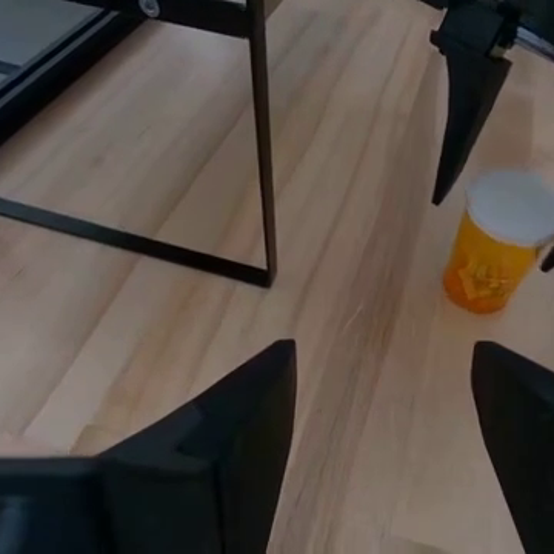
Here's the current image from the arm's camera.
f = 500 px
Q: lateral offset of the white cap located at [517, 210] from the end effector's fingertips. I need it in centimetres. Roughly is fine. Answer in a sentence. Taken left-right from the claw, the white cap located at [517, 210] is located 7 centimetres to the right.
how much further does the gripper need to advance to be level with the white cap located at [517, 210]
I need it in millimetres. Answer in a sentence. The remaining forward travel before the fingers are even with the white cap located at [517, 210] is 130 millimetres.
